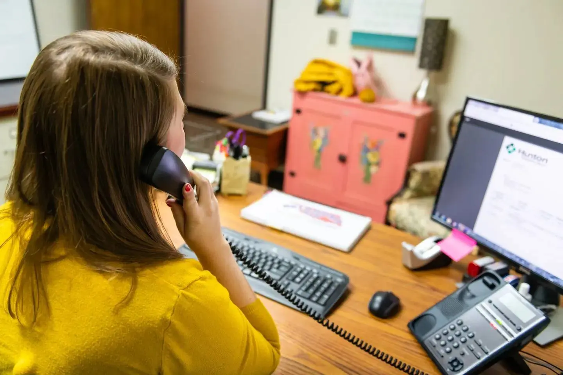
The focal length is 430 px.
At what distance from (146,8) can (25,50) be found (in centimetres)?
115

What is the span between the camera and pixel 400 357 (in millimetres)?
860

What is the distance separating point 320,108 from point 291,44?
754 mm

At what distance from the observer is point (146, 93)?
60 centimetres

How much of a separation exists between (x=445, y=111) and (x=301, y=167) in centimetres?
109

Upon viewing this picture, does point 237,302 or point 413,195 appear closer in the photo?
point 237,302

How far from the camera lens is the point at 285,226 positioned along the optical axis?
1.29m

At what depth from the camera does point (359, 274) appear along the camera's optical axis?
112cm

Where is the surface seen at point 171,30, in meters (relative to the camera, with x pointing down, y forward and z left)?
(-1.48, 4.02, 1.04)

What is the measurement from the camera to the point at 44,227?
64 cm

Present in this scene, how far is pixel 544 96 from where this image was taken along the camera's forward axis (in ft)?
8.62

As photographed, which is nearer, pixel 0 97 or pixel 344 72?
pixel 0 97

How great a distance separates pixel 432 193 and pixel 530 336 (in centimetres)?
197

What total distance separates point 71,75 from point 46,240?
0.25 m

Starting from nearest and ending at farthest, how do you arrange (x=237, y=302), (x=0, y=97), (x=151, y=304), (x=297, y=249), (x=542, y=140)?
(x=151, y=304) → (x=237, y=302) → (x=542, y=140) → (x=297, y=249) → (x=0, y=97)

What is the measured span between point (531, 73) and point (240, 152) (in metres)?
2.12

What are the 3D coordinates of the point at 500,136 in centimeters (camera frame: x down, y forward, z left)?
(-12, 102, -52)

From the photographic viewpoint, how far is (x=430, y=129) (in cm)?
303

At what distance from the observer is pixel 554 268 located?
0.93 m

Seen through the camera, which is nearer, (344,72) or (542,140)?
(542,140)

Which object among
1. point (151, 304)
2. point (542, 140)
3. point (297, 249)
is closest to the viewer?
point (151, 304)

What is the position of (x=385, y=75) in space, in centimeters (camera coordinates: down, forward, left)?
(-82, 310, -76)

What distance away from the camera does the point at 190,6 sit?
4.91 metres
